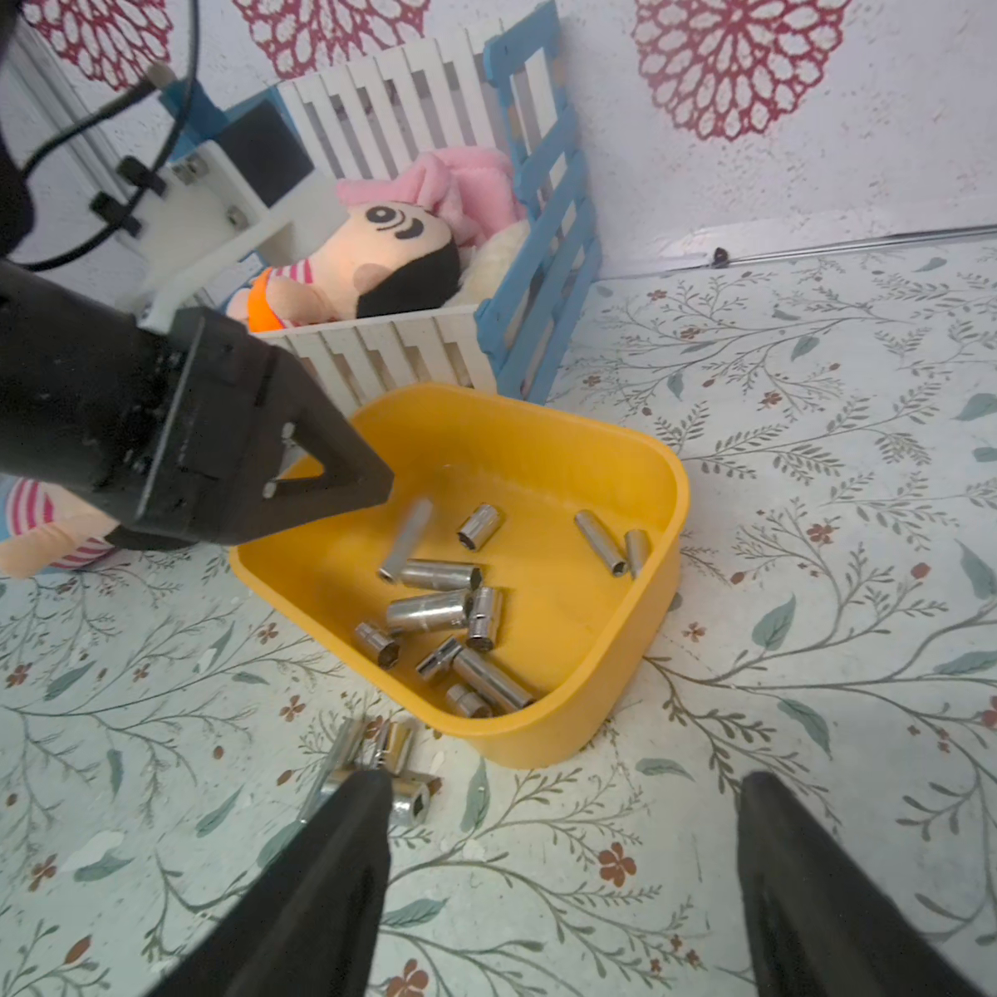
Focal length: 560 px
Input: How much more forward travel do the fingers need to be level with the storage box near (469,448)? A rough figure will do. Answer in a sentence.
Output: The storage box near (469,448) lies ahead of the gripper tips, along the gripper axis, by 30 cm.
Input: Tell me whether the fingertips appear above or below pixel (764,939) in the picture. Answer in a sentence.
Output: The fingertips appear above pixel (764,939) in the picture.
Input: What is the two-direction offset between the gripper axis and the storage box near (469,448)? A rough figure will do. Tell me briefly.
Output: Shift 6 cm left and 6 cm down.
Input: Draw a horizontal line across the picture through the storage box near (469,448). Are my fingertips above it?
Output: No.
